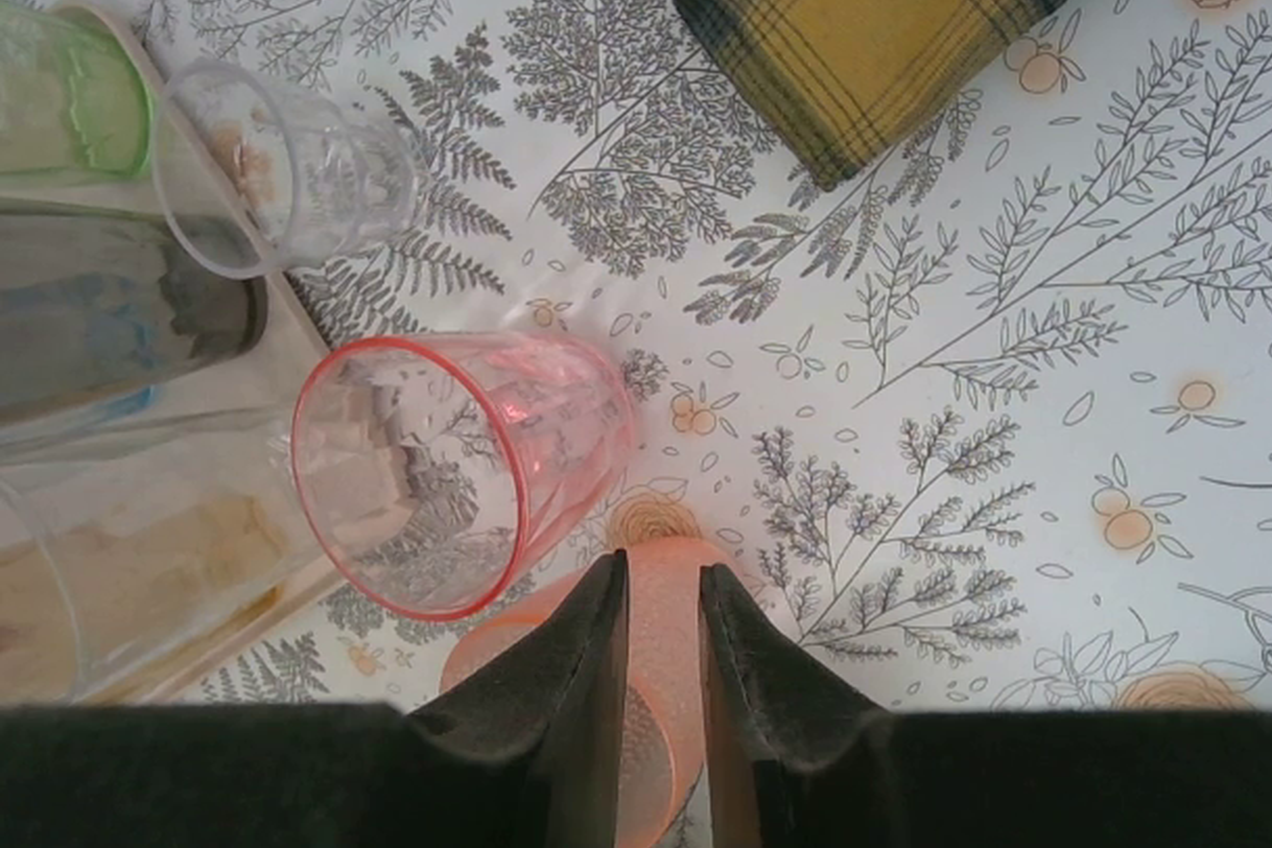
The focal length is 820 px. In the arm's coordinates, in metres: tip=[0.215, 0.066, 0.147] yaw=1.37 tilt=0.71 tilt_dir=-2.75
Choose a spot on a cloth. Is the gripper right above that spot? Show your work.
Cloth: pixel (842, 59)
Spot straight below the gripper: (850, 422)
Error right in the image ≈ -0.002 m
Error up in the image ≈ 0.103 m
Image right, in the arm's axes = (cos(yaw), sin(yaw)) = (cos(1.37), sin(1.37)) = (0.199, 0.980)
Image up, in the arm's axes = (-sin(yaw), cos(yaw)) = (-0.980, 0.199)
Move = error right × image right + error up × image up = -0.002 × (0.199, 0.980) + 0.103 × (-0.980, 0.199) = (-0.101, 0.019) m
New position = tip + move = (0.215, 0.066) + (-0.101, 0.019) = (0.114, 0.085) m
Length of the move = √((-0.101)² + 0.019²) = 0.103 m
Lined up (within 0.02 m)? 0.103 ≥ 0.02, so no
